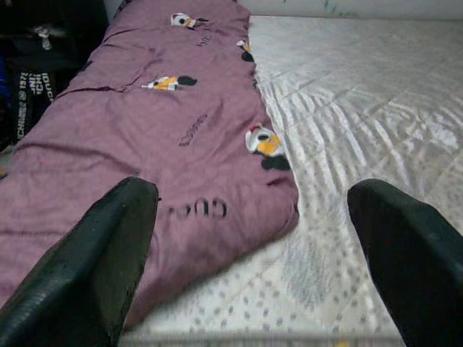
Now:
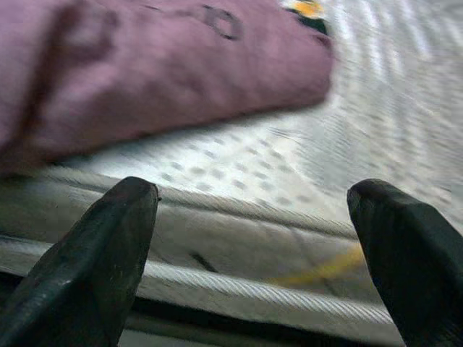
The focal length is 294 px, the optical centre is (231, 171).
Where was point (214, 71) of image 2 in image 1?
[215, 242]
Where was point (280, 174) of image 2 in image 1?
[274, 299]
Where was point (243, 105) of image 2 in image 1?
[238, 253]
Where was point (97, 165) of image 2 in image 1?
[151, 324]
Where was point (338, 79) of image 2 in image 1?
[302, 203]
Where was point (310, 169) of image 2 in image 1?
[294, 289]
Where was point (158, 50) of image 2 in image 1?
[180, 246]
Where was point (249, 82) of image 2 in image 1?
[239, 239]
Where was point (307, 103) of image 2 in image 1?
[282, 233]
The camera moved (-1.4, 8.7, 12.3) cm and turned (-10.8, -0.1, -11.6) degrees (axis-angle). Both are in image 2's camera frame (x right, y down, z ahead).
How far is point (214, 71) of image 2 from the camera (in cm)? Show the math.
Match in image 1: (215, 242)
Lens distortion: small
Corrected for the turn = (215, 242) rotated by (10.8, 0.1, 11.6) degrees = (208, 181)
Shift in y = 181 - 71 = 110 px
Pixels from centre = 181 - 171 = 10 px
Depth = (focal length * move down - pixels from centre * move ahead) / shift = (294 * 8.7 - 10 * 12.3) / 110 = (2557.8 - 123) / 110 = 2434.8 / 110 = 22.1 cm
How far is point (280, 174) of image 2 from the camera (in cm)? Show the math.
Match in image 1: (274, 299)
Lens distortion: small
Corrected for the turn = (274, 299) rotated by (10.8, 0.1, 11.6) degrees = (252, 243)
Shift in y = 243 - 174 = 69 px
Pixels from centre = 243 - 171 = 72 px
Depth = (focal length * move down - pixels from centre * move ahead) / shift = (294 * 8.7 - 72 * 12.3) / 69 = (2557.8 - 885.6) / 69 = 1672.2 / 69 = 24.2 cm
